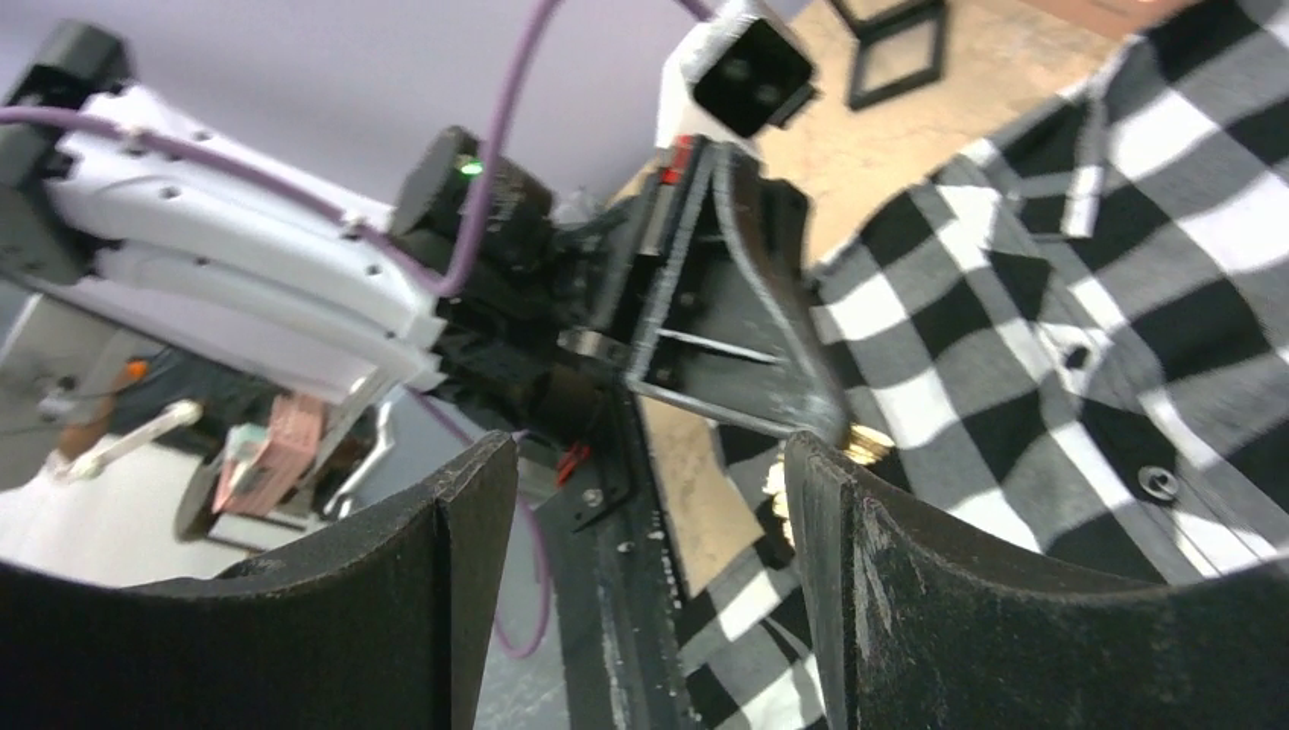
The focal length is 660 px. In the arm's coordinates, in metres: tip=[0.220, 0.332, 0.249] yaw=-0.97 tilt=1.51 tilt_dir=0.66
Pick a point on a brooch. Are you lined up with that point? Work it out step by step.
Brooch: pixel (868, 444)
Going straight down, the gripper lands at: (1010, 623)
Error right in the image: about 0.018 m (measured parallel to the ground, though from here the point appears left of the landing spot)
Error up in the image: about 0.023 m
Image right, in the arm's axes = (cos(yaw), sin(yaw)) = (cos(-0.97), sin(-0.97)) = (0.565, -0.825)
Image up, in the arm's axes = (-sin(yaw), cos(yaw)) = (0.825, 0.565)
Move = error right * image right + error up * image up = 0.018 * (0.565, -0.825) + 0.023 * (0.825, 0.565) = (0.029, -0.002) m
New position = tip + move = (0.220, 0.332) + (0.029, -0.002) = (0.249, 0.330) m
Length of the move = sqrt(0.029^2 + (-0.002)^2) = 0.029 m
Lined up (within 0.02 m)? 0.029 >= 0.02, so no
